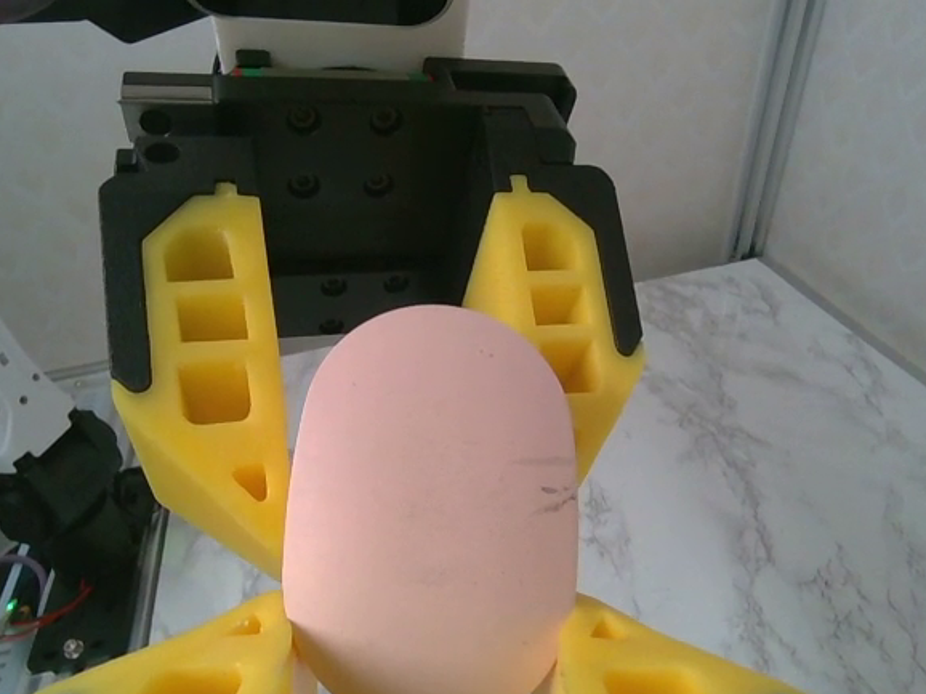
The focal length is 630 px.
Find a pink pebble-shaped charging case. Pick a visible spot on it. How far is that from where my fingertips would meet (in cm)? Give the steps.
Where the fingertips would meet: pixel (430, 622), depth ≈ 9.4 cm
Pink pebble-shaped charging case: pixel (430, 560), depth ≈ 8.3 cm
Forward = object depth − fingertip depth = 8.3 − 9.4 = -1.1 cm
Right of the fingertips ≈ 0.0 cm
Down from the fingertips ≈ -1.2 cm
Straight-line distance = √(forward² + right² + down²) = √((-1.1)² + 0.0² + (-1.2)²) = 1.6 cm
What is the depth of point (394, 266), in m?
0.16
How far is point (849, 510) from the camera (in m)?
0.48
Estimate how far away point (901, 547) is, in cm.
45.5
